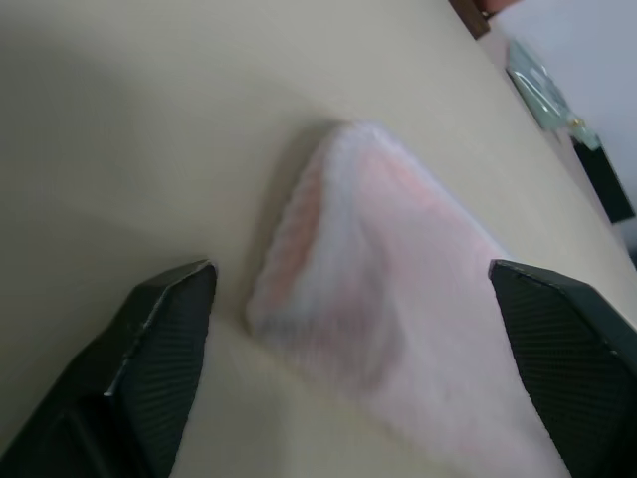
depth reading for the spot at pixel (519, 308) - 8.8 cm
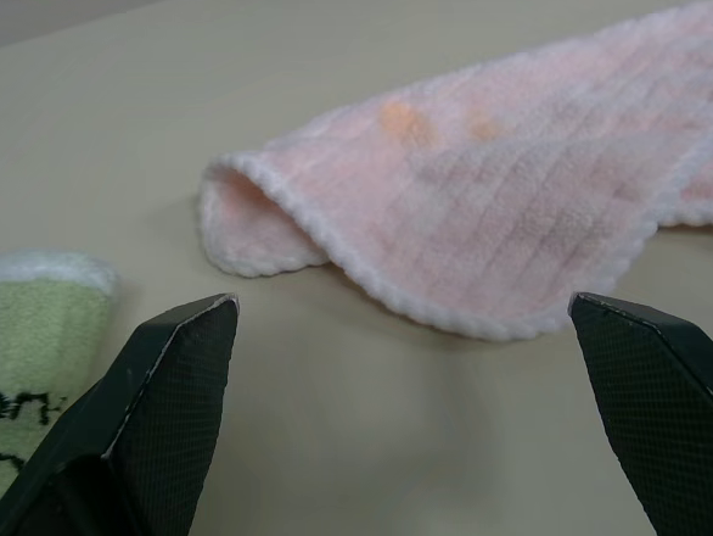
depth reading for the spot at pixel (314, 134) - 22.2 cm
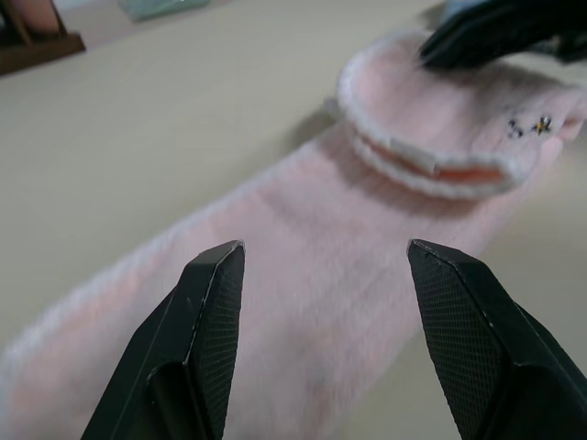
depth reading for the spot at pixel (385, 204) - 19.1 cm
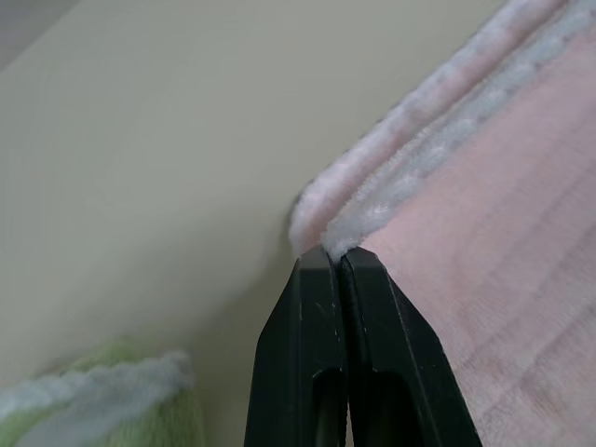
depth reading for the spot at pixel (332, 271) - 7.6 cm
